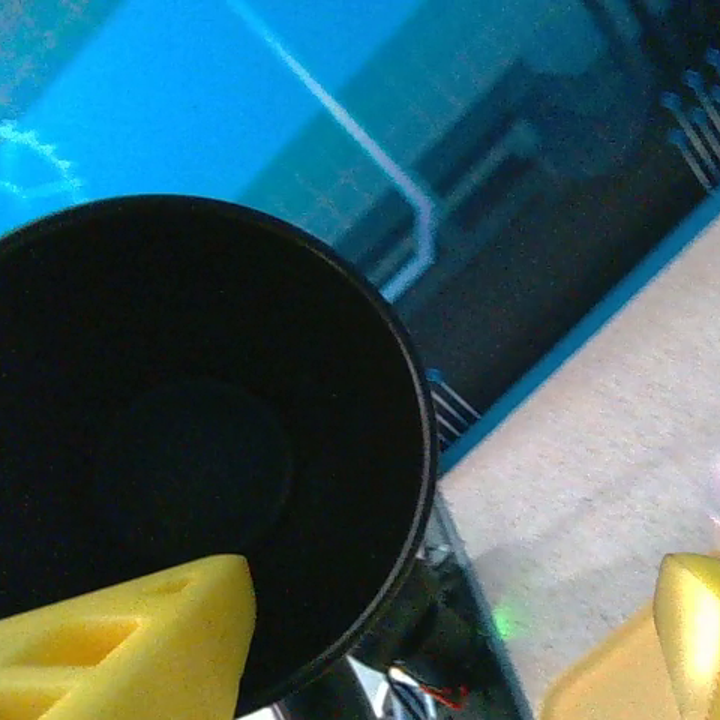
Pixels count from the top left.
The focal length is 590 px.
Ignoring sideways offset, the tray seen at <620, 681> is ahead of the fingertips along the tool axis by 0.20 m.
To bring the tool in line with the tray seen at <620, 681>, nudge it right.
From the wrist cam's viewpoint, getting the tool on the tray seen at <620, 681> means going down.
